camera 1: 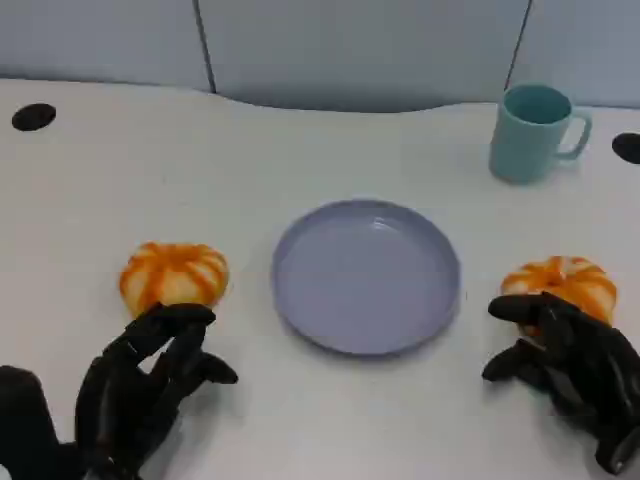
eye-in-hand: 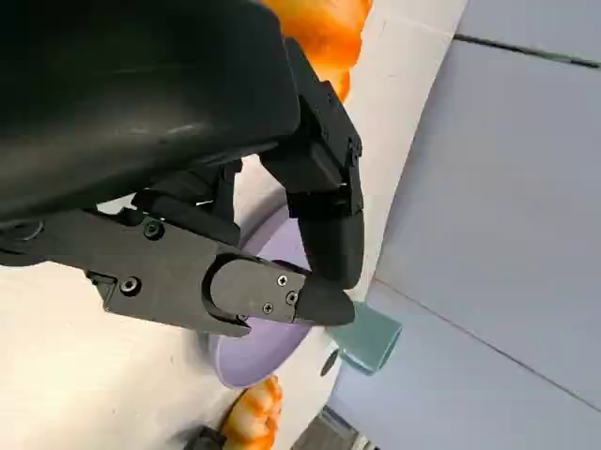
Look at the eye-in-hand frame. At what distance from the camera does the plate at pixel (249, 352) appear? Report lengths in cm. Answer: 35.6
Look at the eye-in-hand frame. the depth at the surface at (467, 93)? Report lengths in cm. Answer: 47.7
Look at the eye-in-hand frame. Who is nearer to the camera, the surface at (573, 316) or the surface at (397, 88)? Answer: surface at (397, 88)
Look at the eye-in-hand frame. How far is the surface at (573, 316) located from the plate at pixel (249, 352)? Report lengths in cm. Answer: 41.5
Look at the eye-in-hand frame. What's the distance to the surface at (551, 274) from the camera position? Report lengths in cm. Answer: 47.2
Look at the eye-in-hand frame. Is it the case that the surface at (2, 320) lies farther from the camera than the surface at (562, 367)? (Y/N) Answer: N
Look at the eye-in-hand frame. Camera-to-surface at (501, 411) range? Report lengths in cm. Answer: 56.3
